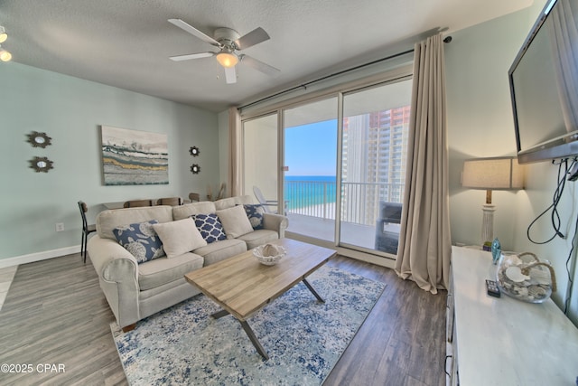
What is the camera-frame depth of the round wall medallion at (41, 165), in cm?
276.6
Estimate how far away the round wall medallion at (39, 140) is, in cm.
274.4
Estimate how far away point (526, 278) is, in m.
0.986
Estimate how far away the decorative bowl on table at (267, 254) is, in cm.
174.2
